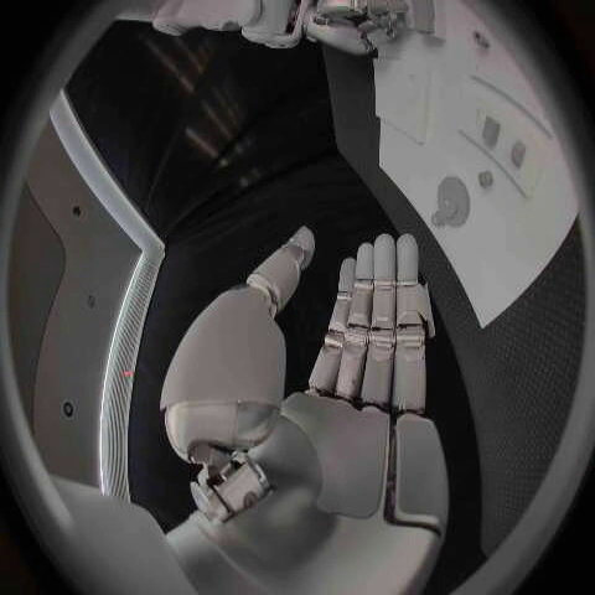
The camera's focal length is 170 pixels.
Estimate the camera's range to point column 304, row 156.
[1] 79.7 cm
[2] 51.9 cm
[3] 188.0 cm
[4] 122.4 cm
4
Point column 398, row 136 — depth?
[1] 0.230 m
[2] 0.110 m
1
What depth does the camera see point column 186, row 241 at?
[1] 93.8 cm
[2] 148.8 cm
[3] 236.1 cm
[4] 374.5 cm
2
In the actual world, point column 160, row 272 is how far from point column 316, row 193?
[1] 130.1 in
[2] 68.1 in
2
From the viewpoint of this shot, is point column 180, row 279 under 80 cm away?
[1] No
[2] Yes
1
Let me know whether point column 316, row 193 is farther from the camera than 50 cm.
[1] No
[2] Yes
2
